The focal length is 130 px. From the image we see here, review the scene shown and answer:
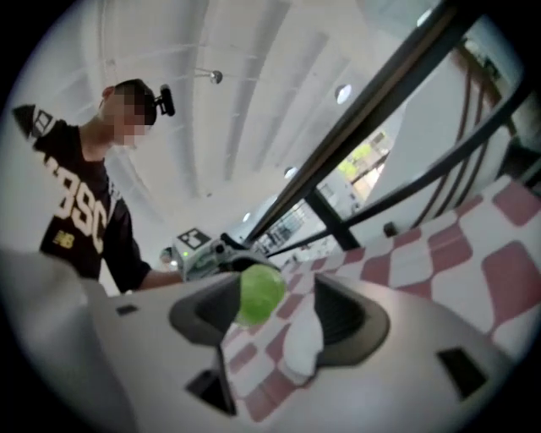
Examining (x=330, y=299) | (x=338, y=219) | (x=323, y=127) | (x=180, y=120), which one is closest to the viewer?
(x=330, y=299)

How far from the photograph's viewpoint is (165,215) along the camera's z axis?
3606 millimetres

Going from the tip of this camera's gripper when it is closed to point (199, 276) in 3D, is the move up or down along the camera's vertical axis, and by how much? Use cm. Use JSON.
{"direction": "down", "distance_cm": 5.9}

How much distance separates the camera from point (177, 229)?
13.505ft

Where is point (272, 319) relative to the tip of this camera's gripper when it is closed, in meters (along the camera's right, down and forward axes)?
(0.007, 0.235, 0.186)

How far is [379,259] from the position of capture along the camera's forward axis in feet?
0.703

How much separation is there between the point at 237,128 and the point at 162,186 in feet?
8.567

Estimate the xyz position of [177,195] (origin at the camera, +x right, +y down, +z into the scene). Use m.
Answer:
(-3.026, -0.581, 3.487)

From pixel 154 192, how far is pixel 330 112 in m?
6.822

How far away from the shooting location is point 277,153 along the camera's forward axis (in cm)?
518.6

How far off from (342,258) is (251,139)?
4388 mm

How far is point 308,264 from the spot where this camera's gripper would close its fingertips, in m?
0.430

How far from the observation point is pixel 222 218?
16.530ft

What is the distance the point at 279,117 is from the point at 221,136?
2.005m

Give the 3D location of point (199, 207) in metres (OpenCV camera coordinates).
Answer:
(-2.812, -0.248, 4.498)

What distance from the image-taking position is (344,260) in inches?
12.40

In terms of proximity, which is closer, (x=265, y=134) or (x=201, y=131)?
(x=201, y=131)

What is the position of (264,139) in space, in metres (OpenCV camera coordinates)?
(-0.303, -2.710, 4.227)

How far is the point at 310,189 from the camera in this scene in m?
0.405

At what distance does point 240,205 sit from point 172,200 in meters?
2.609

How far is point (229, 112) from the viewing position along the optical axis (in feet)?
8.431

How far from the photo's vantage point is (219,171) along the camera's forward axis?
419.0 cm

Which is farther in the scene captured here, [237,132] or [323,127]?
[323,127]

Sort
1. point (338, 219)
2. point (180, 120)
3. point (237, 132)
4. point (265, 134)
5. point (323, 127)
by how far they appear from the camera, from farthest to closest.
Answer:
point (323, 127)
point (265, 134)
point (237, 132)
point (180, 120)
point (338, 219)

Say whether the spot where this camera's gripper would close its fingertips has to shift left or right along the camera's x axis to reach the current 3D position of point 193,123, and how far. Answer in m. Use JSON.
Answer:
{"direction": "left", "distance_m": 1.549}

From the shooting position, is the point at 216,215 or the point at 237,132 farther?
the point at 216,215

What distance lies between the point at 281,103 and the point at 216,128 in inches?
84.43
